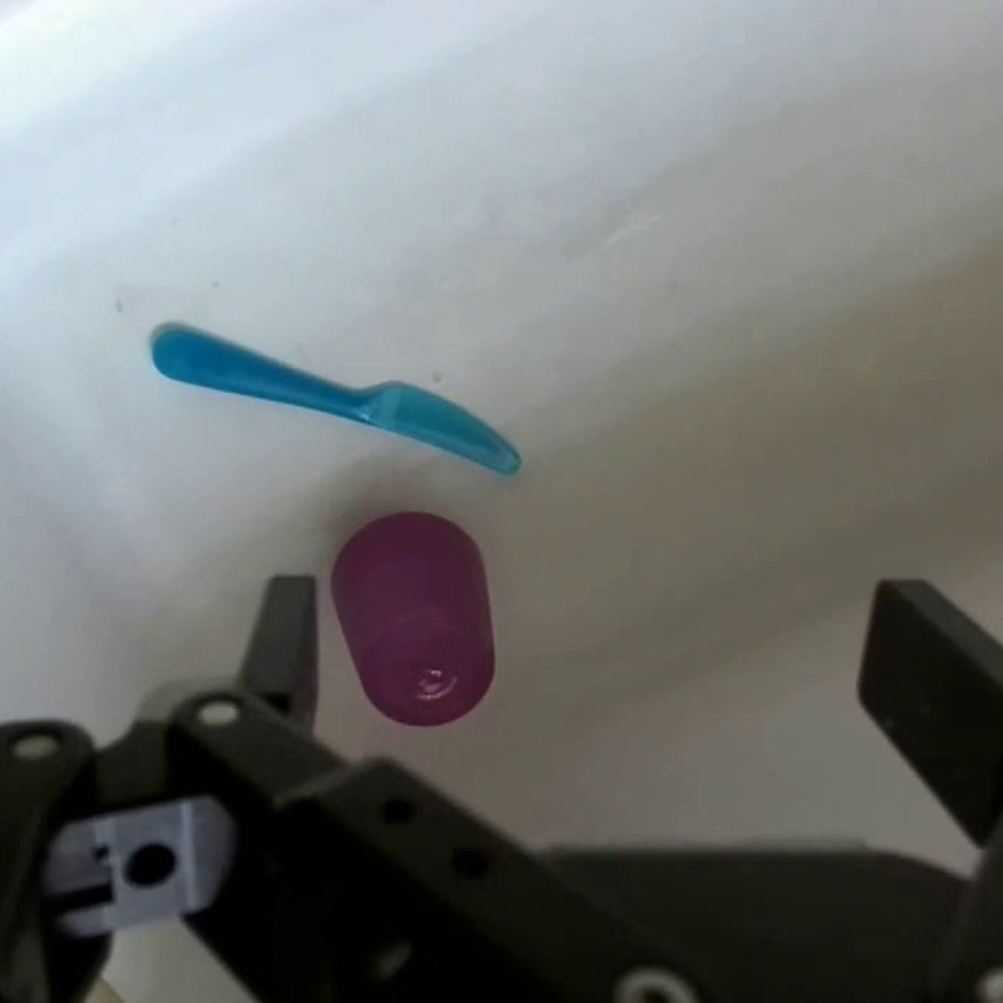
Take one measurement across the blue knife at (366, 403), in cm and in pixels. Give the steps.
Actual size ≈ 17.1 cm
Edge pixels: (151, 342), (511, 445)
Apparent size = sqrt((511 - 151)^2 + (445 - 342)^2) = 374 px
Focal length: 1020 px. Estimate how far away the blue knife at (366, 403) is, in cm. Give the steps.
Depth = focal length * actual size / apparent size = 1020 * 17.1 / 374 = 46.6 cm
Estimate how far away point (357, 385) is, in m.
0.467
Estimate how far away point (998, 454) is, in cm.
51.8
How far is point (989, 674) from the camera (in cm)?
12.7
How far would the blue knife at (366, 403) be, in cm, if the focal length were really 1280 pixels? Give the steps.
Depth = focal length * actual size / apparent size = 1280 * 17.1 / 374 = 58.5 cm
